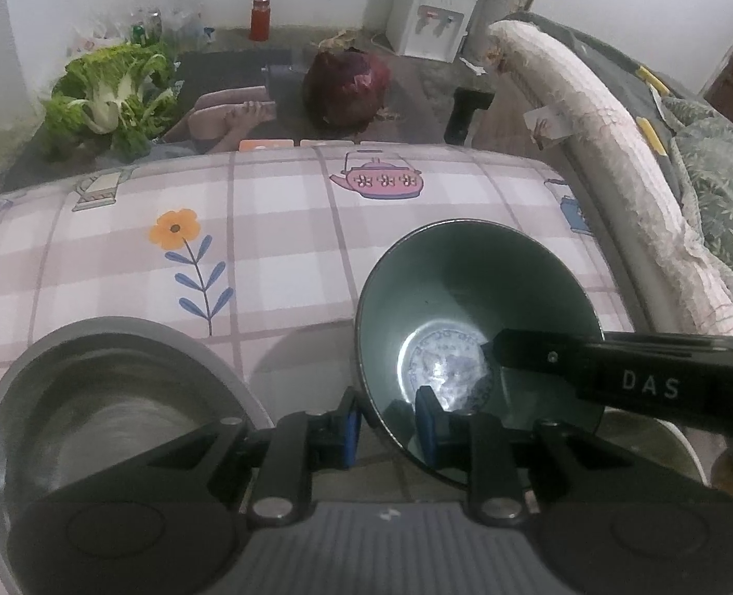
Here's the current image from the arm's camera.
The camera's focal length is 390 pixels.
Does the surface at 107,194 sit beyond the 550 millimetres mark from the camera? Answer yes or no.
no
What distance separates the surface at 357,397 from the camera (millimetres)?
132 millimetres.
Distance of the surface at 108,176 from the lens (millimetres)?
Close to 265 millimetres.
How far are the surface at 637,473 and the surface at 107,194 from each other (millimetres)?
Around 341 millimetres.
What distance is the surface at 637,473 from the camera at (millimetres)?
58 millimetres from the camera.
